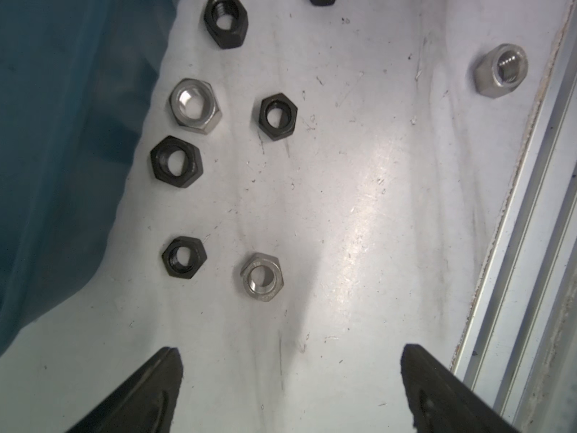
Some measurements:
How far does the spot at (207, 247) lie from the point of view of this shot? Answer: 146 mm.
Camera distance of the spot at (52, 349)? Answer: 139 mm.
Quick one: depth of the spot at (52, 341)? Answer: 138 mm.
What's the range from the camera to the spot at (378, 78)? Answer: 149 mm.
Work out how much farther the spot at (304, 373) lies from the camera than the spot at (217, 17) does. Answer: 32 mm.
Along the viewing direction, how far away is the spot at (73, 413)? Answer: 144 mm.
